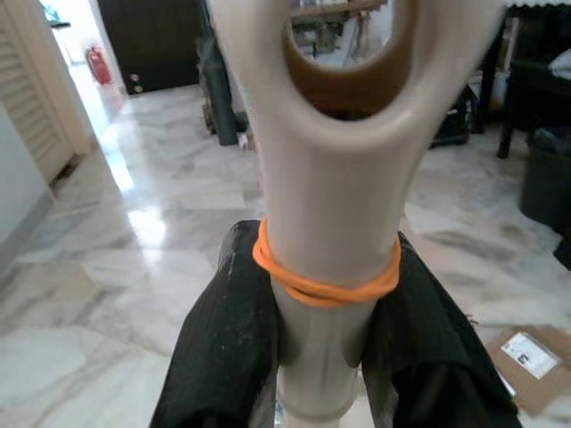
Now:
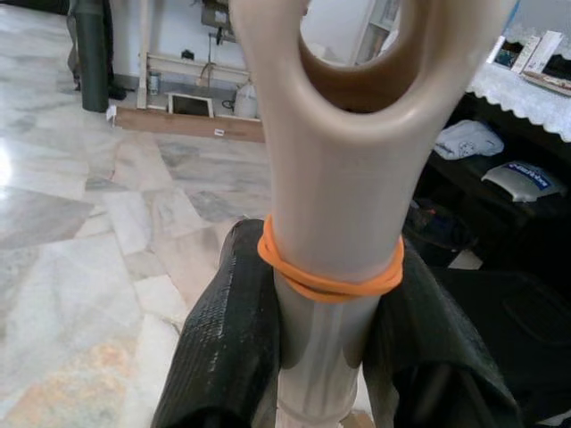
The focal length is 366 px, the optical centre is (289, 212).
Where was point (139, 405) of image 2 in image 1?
hidden
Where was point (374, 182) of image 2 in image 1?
moved
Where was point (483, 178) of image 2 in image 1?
out of view
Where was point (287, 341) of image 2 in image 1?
on the gripper
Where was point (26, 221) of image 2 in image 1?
[214, 229]
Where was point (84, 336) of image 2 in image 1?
hidden
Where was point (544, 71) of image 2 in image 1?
out of view
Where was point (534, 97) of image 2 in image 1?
out of view
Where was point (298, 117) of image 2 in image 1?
moved
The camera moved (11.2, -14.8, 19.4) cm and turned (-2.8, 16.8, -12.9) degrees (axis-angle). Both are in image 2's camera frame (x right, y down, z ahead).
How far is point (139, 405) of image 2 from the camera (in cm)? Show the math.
Same point in image 1: hidden, so can't triangulate
Depth by eye ≈ 81.2 cm
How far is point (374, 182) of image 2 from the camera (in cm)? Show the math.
Same point in image 1: it moved, so can't triangulate
Depth by eye ≈ 6.6 cm
